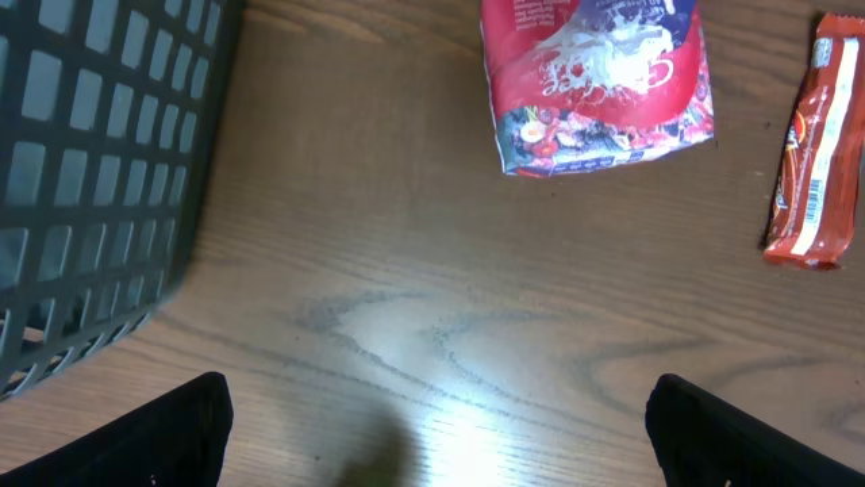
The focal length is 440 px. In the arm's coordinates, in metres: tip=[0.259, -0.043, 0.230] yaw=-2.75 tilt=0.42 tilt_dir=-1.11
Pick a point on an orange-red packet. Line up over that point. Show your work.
Orange-red packet: pixel (808, 237)
Where the gripper would land: (444, 277)
Gap right in the image: about 0.261 m
Gap up in the image: about 0.033 m
Image right, in the arm's axes = (cos(yaw), sin(yaw)) = (cos(-2.75), sin(-2.75)) = (-0.924, -0.382)
Image up, in the arm's axes = (-sin(yaw), cos(yaw)) = (0.382, -0.924)
Move = gap right * image right + gap up * image up = 0.261 * (-0.924, -0.382) + 0.033 * (0.382, -0.924) = (-0.229, -0.130) m
New position = tip + move = (0.259, -0.043) + (-0.229, -0.130) = (0.030, -0.173) m
Distance to move = sqrt((-0.229)^2 + (-0.130)^2) = 0.263 m
Lined up already (within 0.02 m)? 0.263 >= 0.02, so no
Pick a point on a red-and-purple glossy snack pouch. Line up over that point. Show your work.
Red-and-purple glossy snack pouch: pixel (599, 68)
Where the gripper would land: (444, 277)
Gap right in the image: about 0.093 m
Gap up in the image: about 0.134 m
Image right, in the arm's axes = (cos(yaw), sin(yaw)) = (cos(-2.75), sin(-2.75)) = (-0.924, -0.382)
Image up, in the arm's axes = (-sin(yaw), cos(yaw)) = (0.382, -0.924)
Move = gap right * image right + gap up * image up = 0.093 * (-0.924, -0.382) + 0.134 * (0.382, -0.924) = (-0.035, -0.159) m
New position = tip + move = (0.259, -0.043) + (-0.035, -0.159) = (0.224, -0.202) m
Distance to move = sqrt((-0.035)^2 + (-0.159)^2) = 0.163 m
Lined up already (within 0.02 m)? 0.163 >= 0.02, so no
